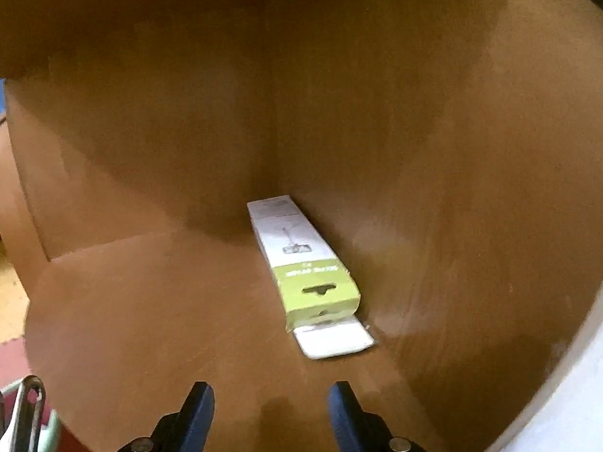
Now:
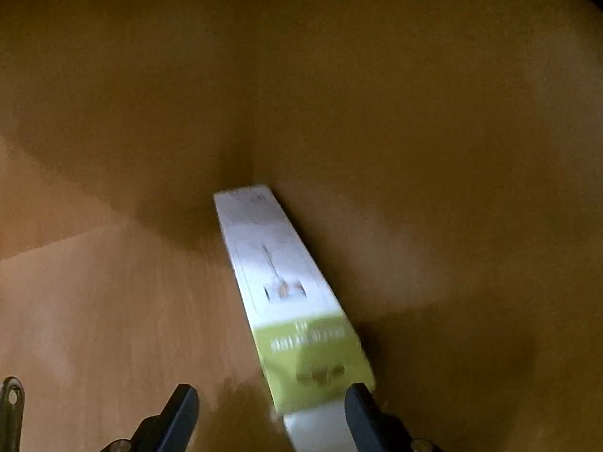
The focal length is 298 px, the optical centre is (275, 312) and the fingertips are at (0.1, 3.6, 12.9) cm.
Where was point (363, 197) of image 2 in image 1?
[358, 191]
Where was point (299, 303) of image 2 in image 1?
[306, 254]
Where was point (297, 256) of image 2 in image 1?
[307, 231]
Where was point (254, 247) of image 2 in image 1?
[276, 229]
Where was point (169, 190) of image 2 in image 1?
[212, 202]
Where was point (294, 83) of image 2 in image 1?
[301, 119]
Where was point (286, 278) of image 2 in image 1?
[298, 242]
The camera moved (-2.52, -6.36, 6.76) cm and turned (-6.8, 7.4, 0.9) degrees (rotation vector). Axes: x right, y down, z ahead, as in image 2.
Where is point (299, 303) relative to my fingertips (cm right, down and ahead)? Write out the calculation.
In image 1: (306, 254)
Lens distortion: small
Without the rotation = (306, 254) rotated by (6.8, -7.4, -0.9) degrees = (266, 216)
Parallax in y = 216 − 303 = -87 px
Pixels from centre = 216 − 312 = -96 px
Depth = (focal length × move down − pixels from centre × move ahead) ÷ parallax = (298 × (-6.36) − (-96) × 6.76) ÷ (-87) = (-1895.28 − (-648.96)) ÷ (-87) = -1246.32 ÷ (-87) = 14.3 cm
Right of the camera = (x − centre x) × depth ÷ focal length = (299 − 275) × 14.3 ÷ 298 = 1.2 cm
Down from the camera = (y − centre y) × depth ÷ focal length = (303 − 312) × 14.3 ÷ 298 = -0.4 cm
From the fingertips = (right, down, depth) − fingertips = (1.2, -0.4, 14.3) − (0.1, 3.6, 12.9) = (1.1, -4.0, 1.4) cm
Between the fingers? no
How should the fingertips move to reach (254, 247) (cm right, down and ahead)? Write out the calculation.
In image 1: (276, 229)
Lens distortion: small
Without the rotation = (276, 229) rotated by (6.8, -7.4, -0.9) degrees = (235, 189)
Parallax in y = 189 − 247 = -58 px
Pixels from centre = 189 − 312 = -123 px
Depth = (focal length × move down − pixels from centre × move ahead) ÷ parallax = (298 × (-6.36) − (-123) × 6.76) ÷ (-58) = (-1895.28 − (-831.48)) ÷ (-58) = -1063.8 ÷ (-58) = 18.3 cm
Right of the camera = (x − centre x) × depth ÷ focal length = (254 − 275) × 18.3 ÷ 298 = -1.3 cm
Down from the camera = (y − centre y) × depth ÷ focal length = (247 − 312) × 18.3 ÷ 298 = -4.0 cm
From the fingertips = (right, down, depth) − fingertips = (-1.3, -4.0, 18.3) − (0.1, 3.6, 12.9) = (-1.4, -7.6, 5.4) cm
Between the fingers? no
